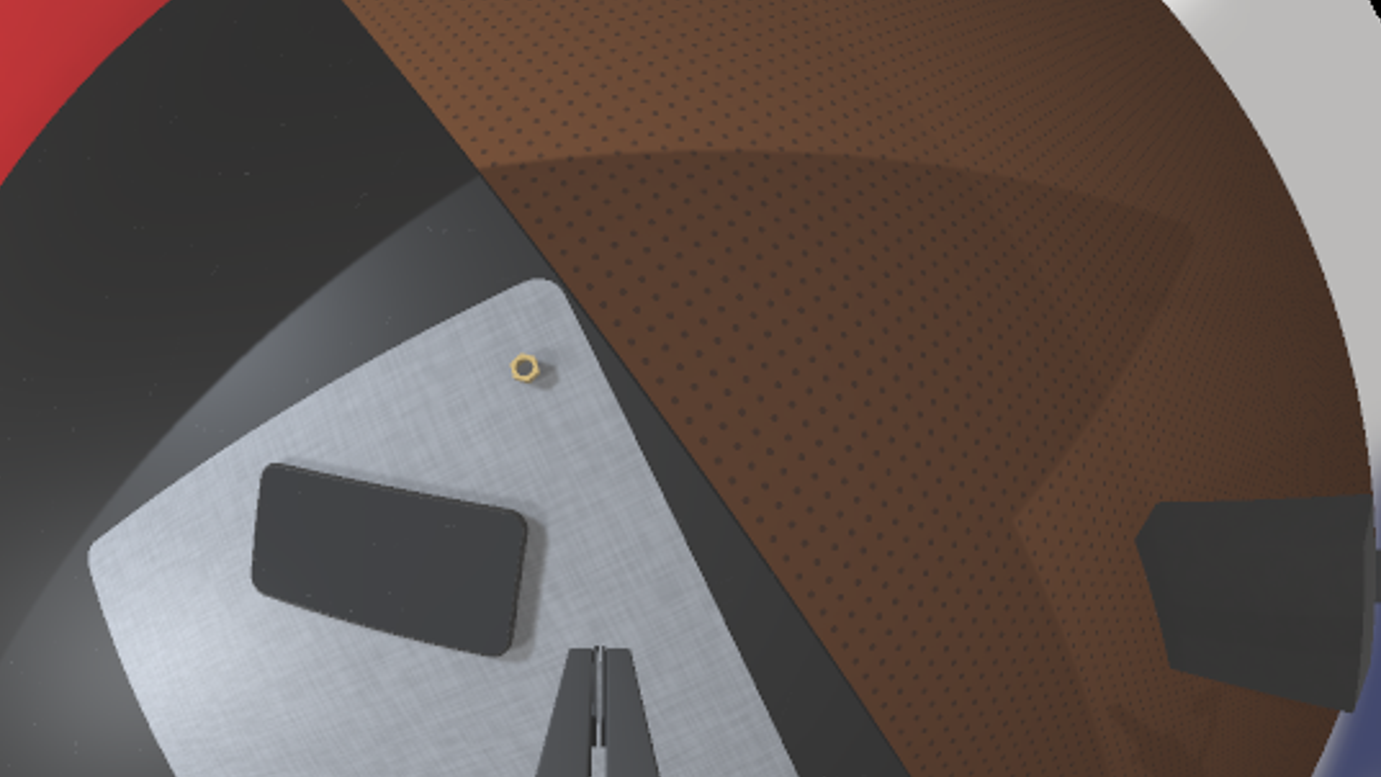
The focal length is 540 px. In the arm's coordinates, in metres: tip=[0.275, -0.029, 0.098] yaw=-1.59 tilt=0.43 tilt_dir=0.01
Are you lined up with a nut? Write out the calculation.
Nut: at (525, 358)
Where the gripper would land: (604, 585)
Gap right in the image ≈ -0.041 m
Gap up in the image ≈ 0.110 m
Image right, in the arm's axes = (cos(yaw), sin(yaw)) = (cos(-1.59), sin(-1.59)) = (-0.019, -1.000)
Image up, in the arm's axes = (-sin(yaw), cos(yaw)) = (1.000, -0.019)
Move = gap right × image right + gap up × image up = -0.041 × (-0.019, -1.000) + 0.110 × (1.000, -0.019) = (0.111, 0.039) m
Target = tip + move = (0.275, -0.029) + (0.111, 0.039) = (0.386, 0.010) m
Distance to move = √(0.111² + 0.039²) = 0.118 m
Lined up (within 0.02 m)? 0.118 ≥ 0.02, so no
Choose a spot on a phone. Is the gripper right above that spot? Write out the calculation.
Phone: at (389, 559)
Where the gripper would land: (604, 585)
Gap right in the image ≈ -0.108 m
Gap up in the image ≈ 0.008 m
Image right, in the arm's axes = (cos(yaw), sin(yaw)) = (cos(-1.59), sin(-1.59)) = (-0.019, -1.000)
Image up, in the arm's axes = (-sin(yaw), cos(yaw)) = (1.000, -0.019)
Move = gap right × image right + gap up × image up = -0.108 × (-0.019, -1.000) + 0.008 × (1.000, -0.019) = (0.010, 0.108) m
Target = tip + move = (0.275, -0.029) + (0.010, 0.108) = (0.285, 0.079) m
Distance to move = √(0.010² + 0.108²) = 0.108 m
Lined up (within 0.02 m)? 0.108 ≥ 0.02, so no
